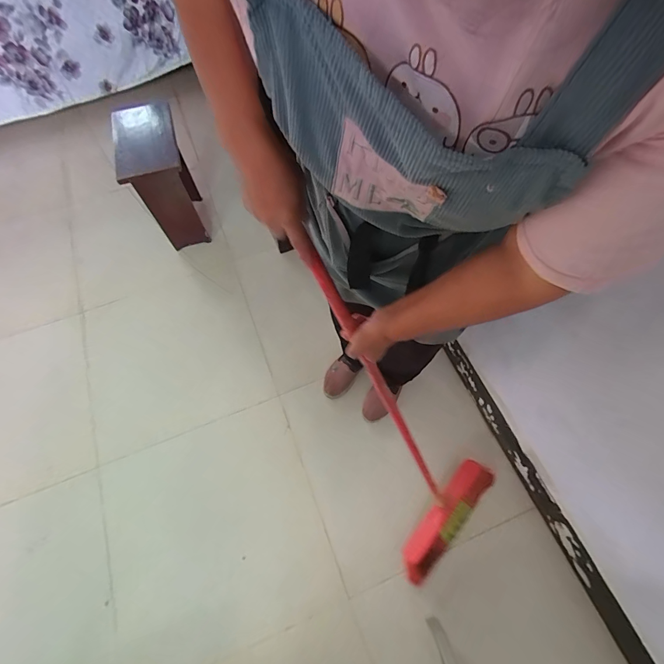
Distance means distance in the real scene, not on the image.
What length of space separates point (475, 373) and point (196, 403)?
88.2 centimetres

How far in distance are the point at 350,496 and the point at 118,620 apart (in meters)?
0.658

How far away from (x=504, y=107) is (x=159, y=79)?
1.906m

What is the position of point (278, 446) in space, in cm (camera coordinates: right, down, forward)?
(-16.3, 34.9, 108.0)

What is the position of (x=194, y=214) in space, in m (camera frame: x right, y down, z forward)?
(-0.500, -0.428, 1.291)

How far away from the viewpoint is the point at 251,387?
126.8cm

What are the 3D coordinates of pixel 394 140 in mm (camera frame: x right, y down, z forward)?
(42, -130, 241)

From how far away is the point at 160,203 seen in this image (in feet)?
3.977

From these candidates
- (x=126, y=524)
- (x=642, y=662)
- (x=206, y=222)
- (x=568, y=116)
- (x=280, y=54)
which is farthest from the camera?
(x=206, y=222)

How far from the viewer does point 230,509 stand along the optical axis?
3.322ft

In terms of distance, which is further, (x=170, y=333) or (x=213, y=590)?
(x=170, y=333)

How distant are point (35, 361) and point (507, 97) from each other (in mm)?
1642

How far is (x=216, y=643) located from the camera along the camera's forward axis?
0.872 meters

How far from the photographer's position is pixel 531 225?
0.306 metres

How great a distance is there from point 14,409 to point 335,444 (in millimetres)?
1182

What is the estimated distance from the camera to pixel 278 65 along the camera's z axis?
0.878 ft

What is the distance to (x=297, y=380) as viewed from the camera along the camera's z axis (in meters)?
1.184

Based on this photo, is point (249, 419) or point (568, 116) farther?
point (249, 419)

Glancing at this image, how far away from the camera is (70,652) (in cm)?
89.2

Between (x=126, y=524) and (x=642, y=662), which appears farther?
(x=126, y=524)

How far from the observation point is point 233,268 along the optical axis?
1.356 m

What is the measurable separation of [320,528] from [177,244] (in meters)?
1.119

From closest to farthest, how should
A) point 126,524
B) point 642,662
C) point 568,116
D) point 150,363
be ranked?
point 568,116 → point 642,662 → point 126,524 → point 150,363
